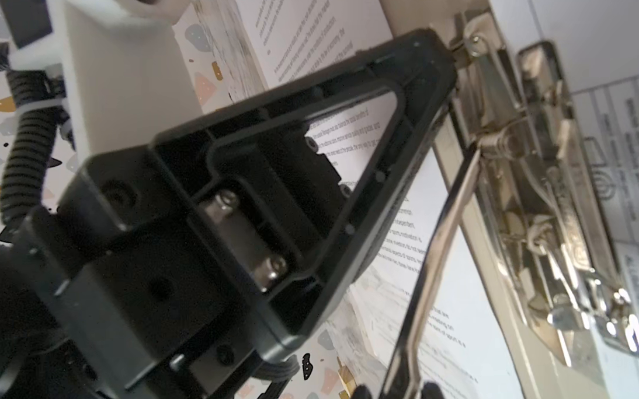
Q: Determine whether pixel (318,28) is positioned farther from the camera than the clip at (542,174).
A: yes
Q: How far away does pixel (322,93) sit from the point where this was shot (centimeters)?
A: Looks like 9.8 cm.
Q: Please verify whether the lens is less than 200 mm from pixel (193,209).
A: yes
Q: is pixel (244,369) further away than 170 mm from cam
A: no
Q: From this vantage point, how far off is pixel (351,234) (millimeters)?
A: About 100 mm from the camera.
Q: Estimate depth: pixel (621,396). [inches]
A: Its depth is about 3.6 in.
